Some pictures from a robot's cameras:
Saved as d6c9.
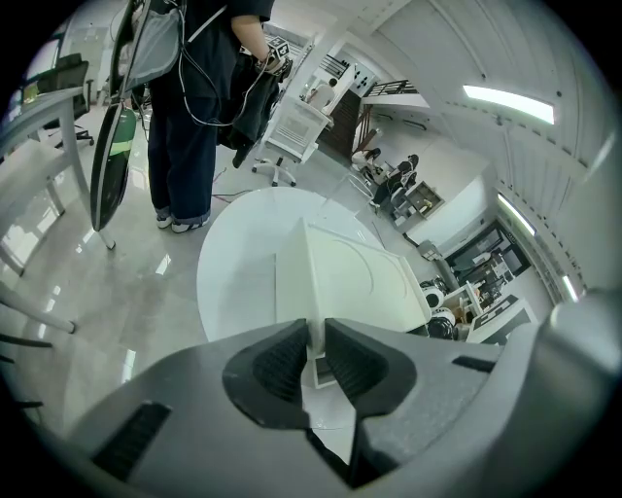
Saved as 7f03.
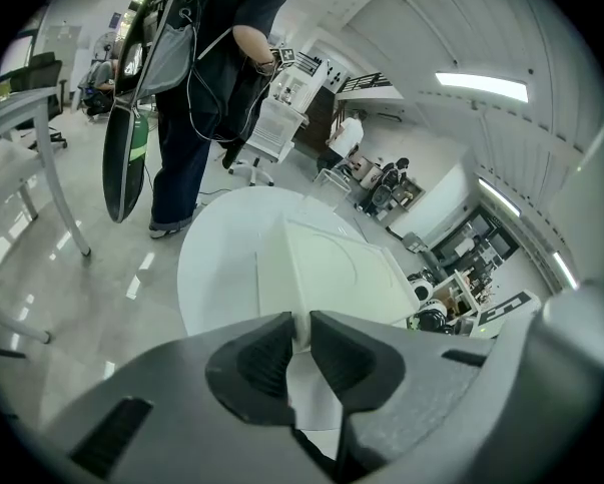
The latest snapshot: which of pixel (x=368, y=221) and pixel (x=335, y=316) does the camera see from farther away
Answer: Pixel (x=368, y=221).
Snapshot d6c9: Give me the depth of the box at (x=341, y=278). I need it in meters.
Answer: Around 0.151 m.
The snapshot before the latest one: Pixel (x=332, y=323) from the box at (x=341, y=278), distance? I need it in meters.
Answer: Around 0.060 m.
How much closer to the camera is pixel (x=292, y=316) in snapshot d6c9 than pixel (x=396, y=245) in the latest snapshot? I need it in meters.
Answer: 3.176 m.
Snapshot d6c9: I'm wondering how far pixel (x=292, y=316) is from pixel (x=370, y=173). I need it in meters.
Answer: Around 4.761 m.
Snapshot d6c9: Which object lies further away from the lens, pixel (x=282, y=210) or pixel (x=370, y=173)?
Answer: Pixel (x=370, y=173).
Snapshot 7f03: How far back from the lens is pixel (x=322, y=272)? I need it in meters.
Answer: Around 0.146 m.
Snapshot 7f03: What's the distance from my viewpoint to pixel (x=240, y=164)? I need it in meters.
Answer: Around 1.592 m.
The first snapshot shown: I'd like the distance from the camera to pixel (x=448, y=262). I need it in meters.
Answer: Around 3.824 m.
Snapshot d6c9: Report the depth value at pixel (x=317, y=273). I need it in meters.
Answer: Around 0.141 m.
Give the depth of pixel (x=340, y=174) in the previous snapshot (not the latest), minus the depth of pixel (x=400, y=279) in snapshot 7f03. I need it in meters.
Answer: 2.989 m.
